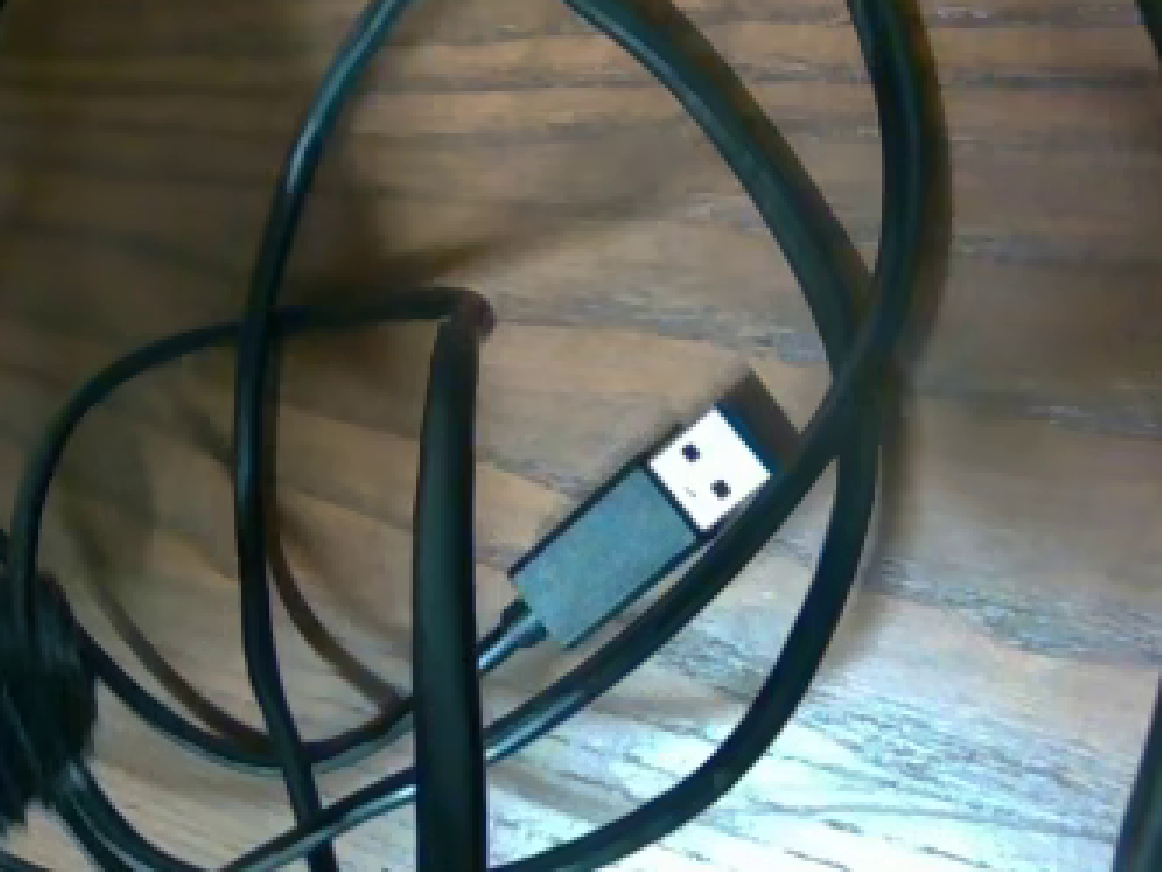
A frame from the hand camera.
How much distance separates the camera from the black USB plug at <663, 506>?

Depth: 15.0 cm.

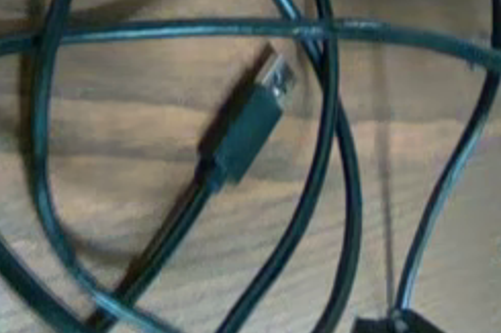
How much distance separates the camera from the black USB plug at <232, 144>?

Depth: 19.0 cm.

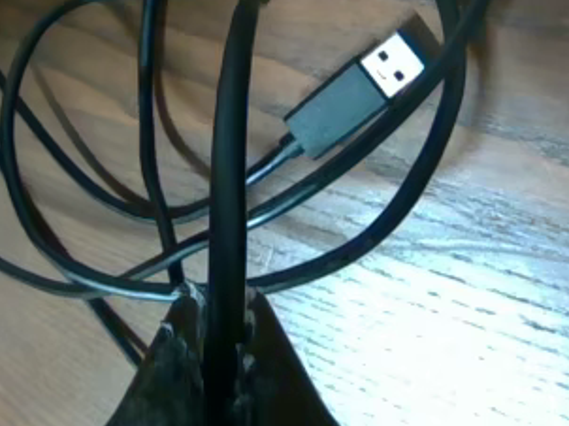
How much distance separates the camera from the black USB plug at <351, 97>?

Depth: 15.5 cm.

